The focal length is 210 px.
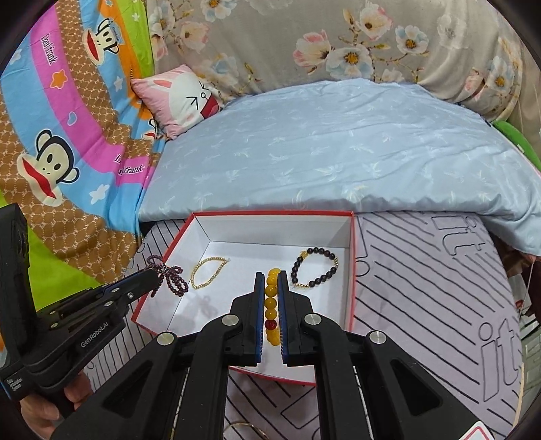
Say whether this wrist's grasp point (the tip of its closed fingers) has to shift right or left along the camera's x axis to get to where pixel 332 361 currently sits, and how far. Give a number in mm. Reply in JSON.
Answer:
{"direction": "right", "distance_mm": 17}

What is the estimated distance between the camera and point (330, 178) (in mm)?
325

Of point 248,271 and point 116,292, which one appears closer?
point 116,292

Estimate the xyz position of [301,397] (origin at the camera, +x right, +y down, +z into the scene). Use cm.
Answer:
(2.9, 16.8, 15.6)

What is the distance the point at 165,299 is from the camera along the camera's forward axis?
0.801 ft

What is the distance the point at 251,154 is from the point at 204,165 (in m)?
0.119

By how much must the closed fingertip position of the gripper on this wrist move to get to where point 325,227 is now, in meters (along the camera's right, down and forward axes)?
(0.065, -0.037, 0.125)

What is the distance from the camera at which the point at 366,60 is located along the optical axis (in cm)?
64.3

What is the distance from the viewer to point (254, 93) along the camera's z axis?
893mm

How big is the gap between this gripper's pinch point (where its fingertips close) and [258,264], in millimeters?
160

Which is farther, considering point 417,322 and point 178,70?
point 178,70

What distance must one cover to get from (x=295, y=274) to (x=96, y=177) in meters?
0.569

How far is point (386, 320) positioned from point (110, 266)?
0.538m

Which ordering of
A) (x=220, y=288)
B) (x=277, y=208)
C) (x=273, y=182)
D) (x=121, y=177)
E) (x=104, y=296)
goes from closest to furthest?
(x=104, y=296) < (x=220, y=288) < (x=277, y=208) < (x=273, y=182) < (x=121, y=177)

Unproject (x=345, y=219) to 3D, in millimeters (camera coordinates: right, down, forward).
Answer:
(87, -10, 235)

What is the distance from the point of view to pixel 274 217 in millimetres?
265

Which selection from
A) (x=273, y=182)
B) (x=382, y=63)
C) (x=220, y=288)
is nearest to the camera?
(x=220, y=288)

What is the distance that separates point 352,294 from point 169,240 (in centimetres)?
33.7

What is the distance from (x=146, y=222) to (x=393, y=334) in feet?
1.646

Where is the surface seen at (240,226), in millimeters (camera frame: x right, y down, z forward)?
(-43, -2, 295)

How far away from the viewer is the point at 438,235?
0.237 metres

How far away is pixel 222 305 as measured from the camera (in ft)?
0.832

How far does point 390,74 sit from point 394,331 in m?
1.047

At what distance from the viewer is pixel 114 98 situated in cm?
47.9

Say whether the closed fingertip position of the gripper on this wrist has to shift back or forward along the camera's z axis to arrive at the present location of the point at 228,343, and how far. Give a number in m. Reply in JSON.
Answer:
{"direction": "back", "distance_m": 0.063}

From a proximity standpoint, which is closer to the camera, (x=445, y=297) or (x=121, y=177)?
(x=445, y=297)

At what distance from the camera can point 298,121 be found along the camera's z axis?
549 millimetres
